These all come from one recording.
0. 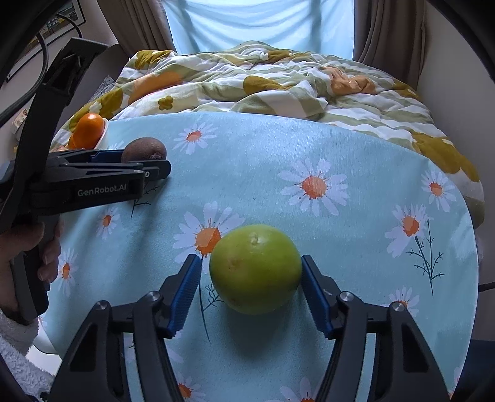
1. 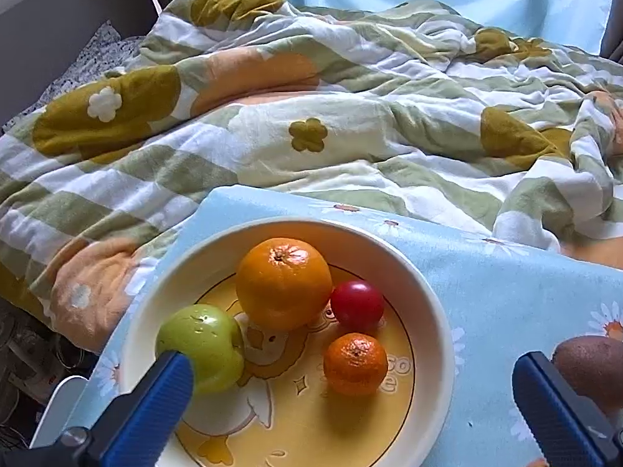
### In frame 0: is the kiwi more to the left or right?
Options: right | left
left

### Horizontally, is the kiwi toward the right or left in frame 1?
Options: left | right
right

